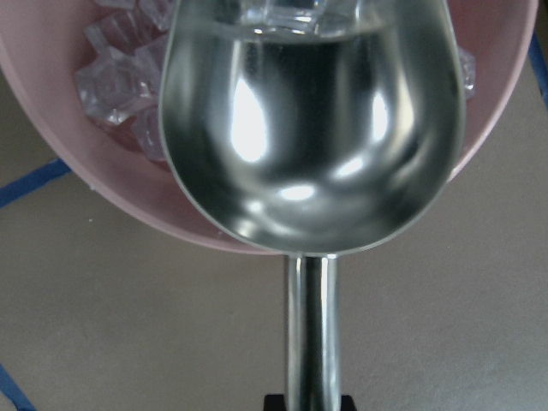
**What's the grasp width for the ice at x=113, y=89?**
approx. 3.0 centimetres

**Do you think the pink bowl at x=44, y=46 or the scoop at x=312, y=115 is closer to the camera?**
the scoop

